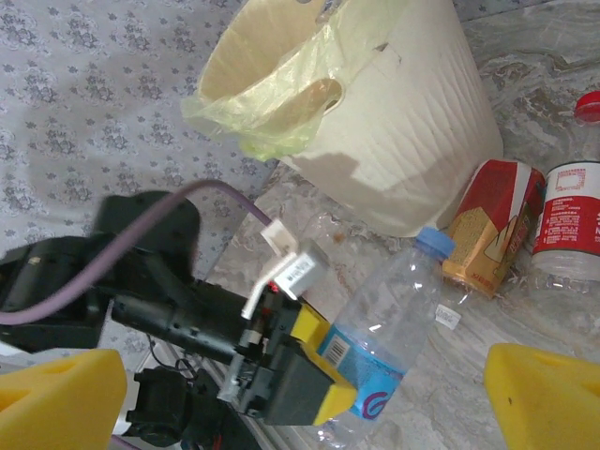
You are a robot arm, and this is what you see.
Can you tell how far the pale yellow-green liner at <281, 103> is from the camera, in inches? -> 11.4 in
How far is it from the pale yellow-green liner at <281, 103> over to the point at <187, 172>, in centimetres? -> 52.7 cm
